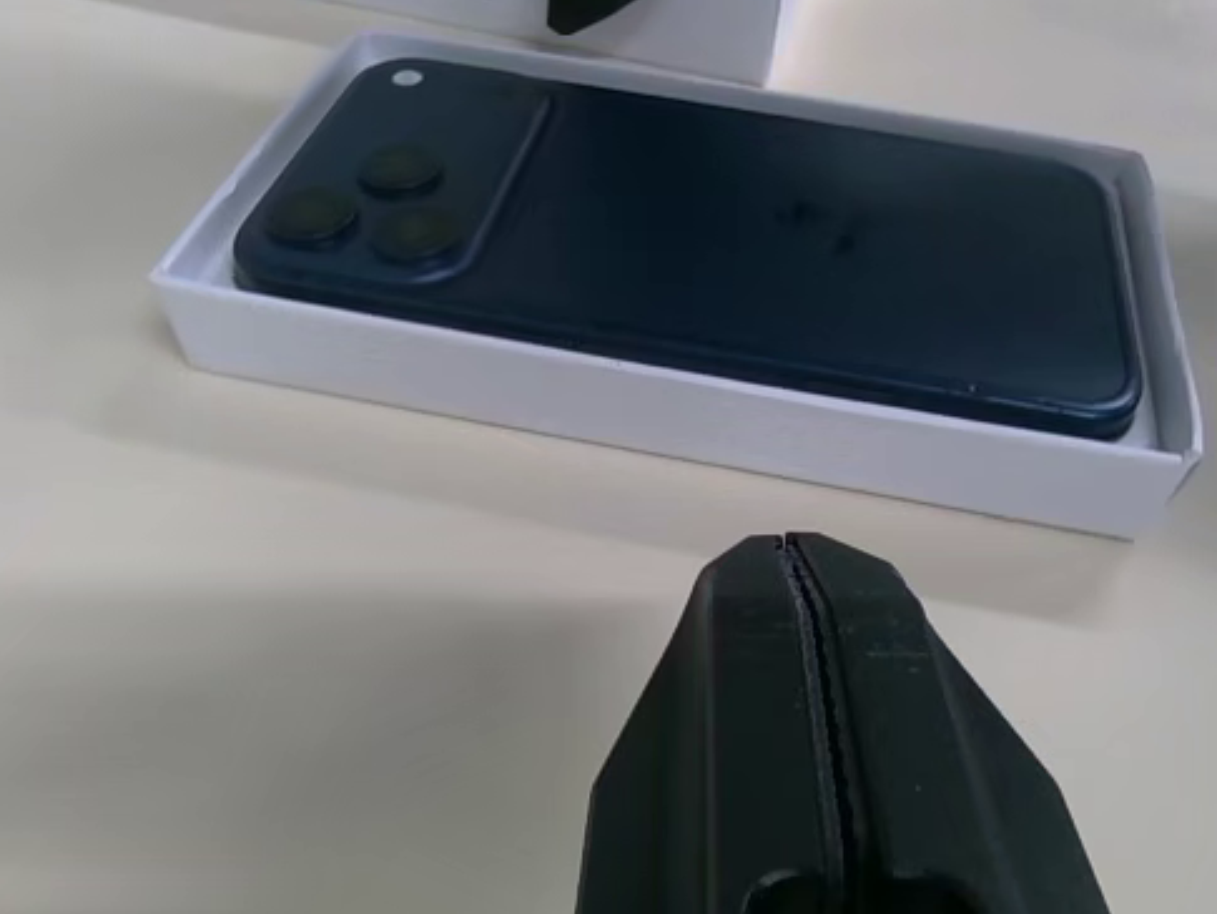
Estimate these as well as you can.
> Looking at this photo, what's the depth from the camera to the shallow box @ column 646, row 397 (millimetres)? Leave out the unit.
162
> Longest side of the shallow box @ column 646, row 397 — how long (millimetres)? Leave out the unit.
171
